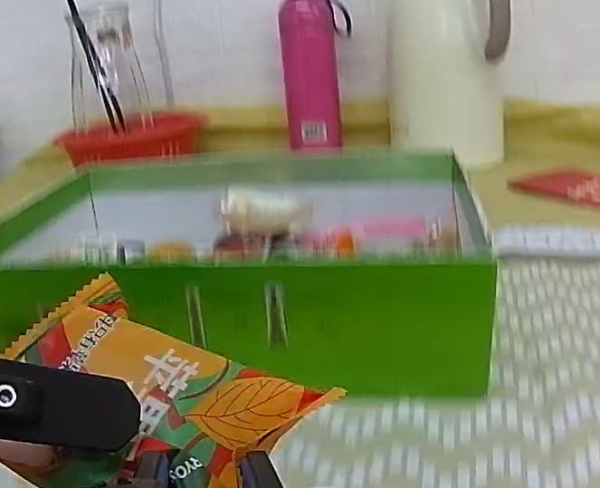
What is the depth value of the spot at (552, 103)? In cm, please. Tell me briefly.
Roughly 80 centimeters from the viewpoint.

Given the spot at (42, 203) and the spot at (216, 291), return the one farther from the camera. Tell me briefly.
The spot at (42, 203) lies farther out.

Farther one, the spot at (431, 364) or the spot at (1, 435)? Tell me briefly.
The spot at (431, 364) sits farther back.

